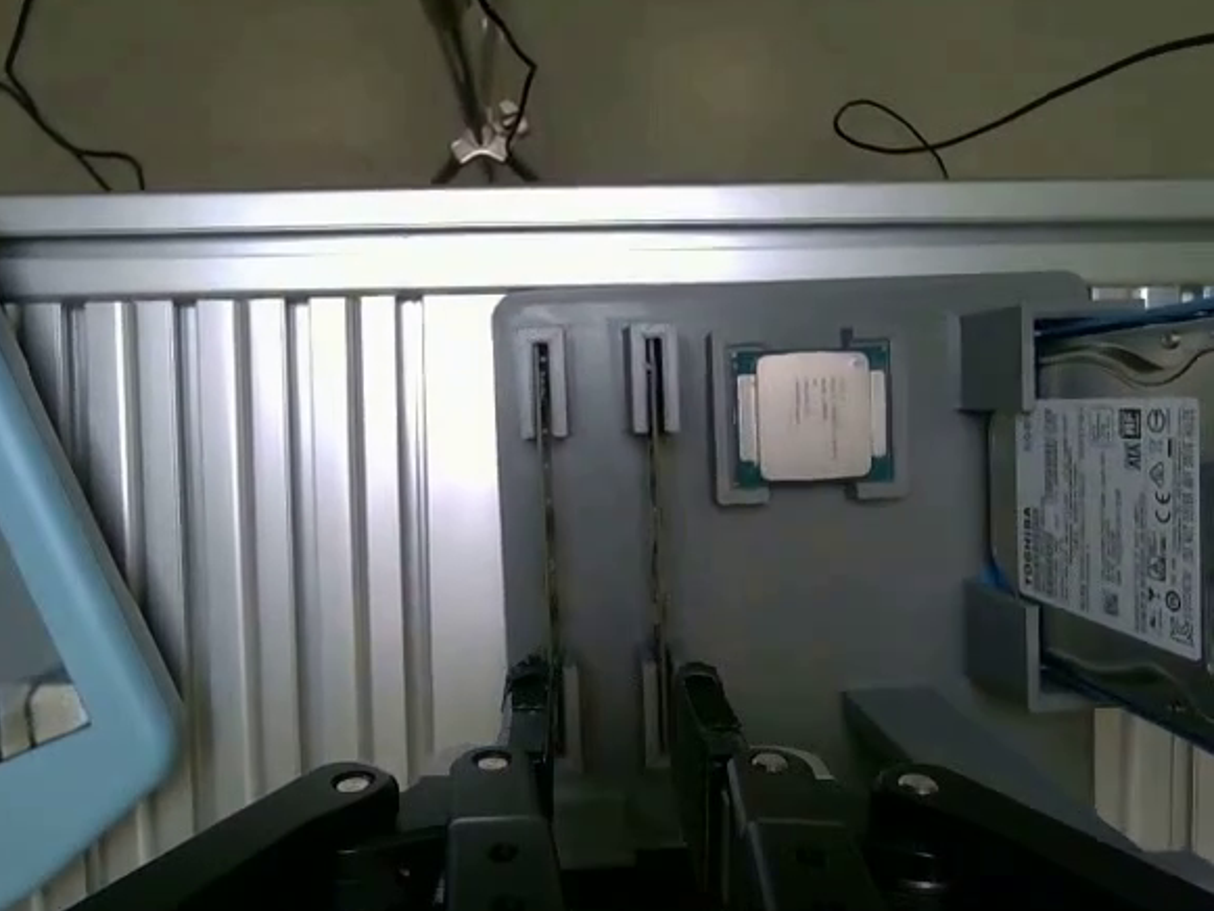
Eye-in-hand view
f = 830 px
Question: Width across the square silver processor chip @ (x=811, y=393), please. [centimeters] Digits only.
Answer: 4

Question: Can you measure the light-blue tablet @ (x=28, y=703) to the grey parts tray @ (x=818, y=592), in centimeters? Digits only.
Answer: 26

